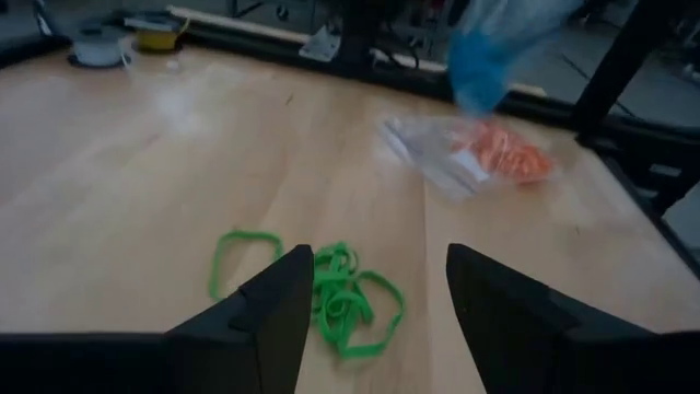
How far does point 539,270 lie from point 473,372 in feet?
0.391

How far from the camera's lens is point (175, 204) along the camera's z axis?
0.887 ft

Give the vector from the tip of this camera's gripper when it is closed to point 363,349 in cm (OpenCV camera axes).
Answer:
(-0.4, 6.6, 9.2)

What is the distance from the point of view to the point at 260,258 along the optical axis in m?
0.244

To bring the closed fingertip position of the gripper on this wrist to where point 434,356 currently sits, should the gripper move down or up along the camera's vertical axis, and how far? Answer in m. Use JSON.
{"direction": "down", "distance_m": 0.073}

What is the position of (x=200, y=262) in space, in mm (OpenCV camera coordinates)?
(-100, 41, 233)

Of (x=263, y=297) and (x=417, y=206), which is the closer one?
(x=263, y=297)

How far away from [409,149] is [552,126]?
0.285 meters

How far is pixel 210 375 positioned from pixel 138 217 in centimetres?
25.0

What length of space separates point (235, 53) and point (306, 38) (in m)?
0.144

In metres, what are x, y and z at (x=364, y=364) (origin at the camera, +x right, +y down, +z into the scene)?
(0.007, 0.092, 0.197)

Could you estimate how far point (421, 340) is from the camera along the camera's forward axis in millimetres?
215

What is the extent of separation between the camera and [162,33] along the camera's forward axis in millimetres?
479

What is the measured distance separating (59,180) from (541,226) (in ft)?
1.341

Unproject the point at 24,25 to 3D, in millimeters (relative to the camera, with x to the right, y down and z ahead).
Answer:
(-410, -218, 440)

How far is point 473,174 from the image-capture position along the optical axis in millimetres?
350

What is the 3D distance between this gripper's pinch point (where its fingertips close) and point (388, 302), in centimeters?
13.4

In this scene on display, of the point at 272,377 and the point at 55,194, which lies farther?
the point at 55,194

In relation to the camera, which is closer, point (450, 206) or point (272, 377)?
point (272, 377)

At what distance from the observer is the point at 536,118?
53.0 centimetres

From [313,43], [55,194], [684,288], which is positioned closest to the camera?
[55,194]

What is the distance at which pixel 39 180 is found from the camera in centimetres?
26.6

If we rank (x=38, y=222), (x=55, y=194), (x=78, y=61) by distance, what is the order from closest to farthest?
(x=38, y=222) < (x=55, y=194) < (x=78, y=61)

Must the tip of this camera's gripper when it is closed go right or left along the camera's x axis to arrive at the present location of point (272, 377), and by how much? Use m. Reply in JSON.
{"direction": "left", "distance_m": 0.026}

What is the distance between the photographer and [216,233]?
255 mm

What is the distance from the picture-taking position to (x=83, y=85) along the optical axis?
0.388 m

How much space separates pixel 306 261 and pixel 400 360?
5.45 inches
